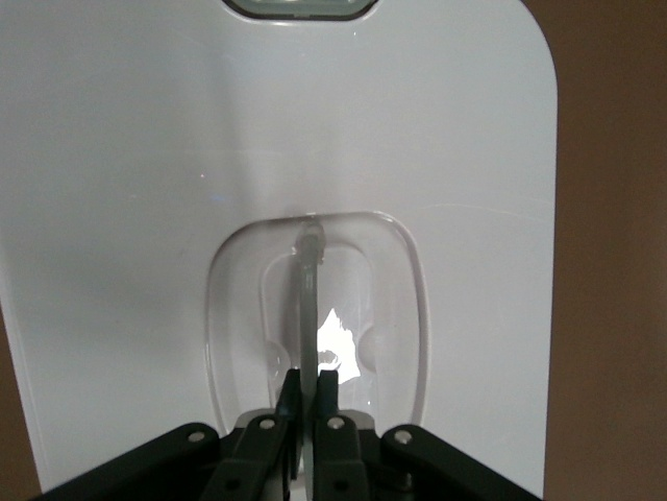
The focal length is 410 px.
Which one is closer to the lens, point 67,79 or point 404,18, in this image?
Point 67,79

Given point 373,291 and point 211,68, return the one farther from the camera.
Point 373,291

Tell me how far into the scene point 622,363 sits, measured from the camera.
41.4 cm

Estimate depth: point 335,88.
15.5 cm

